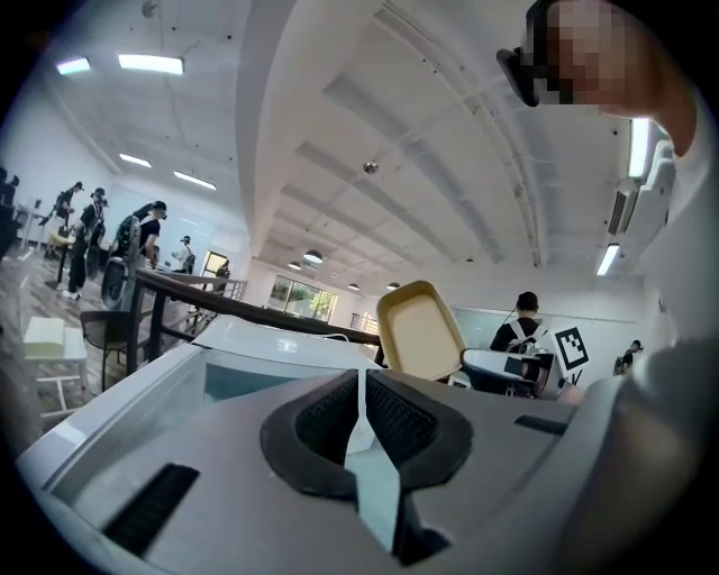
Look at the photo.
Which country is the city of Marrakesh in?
Morocco
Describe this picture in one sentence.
A fisheye view past a pair of black gripper jaws shows a large white room with a yellowish tray nearby, several people in dark clothes and a dark railing.
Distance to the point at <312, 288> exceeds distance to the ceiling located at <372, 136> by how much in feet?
16.3 feet.
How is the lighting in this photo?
The room is brightly lit by ceiling lights, with some daylight coming through a window.
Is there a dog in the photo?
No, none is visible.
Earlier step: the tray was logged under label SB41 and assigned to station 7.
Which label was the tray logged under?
The tray was logged under label SB41.
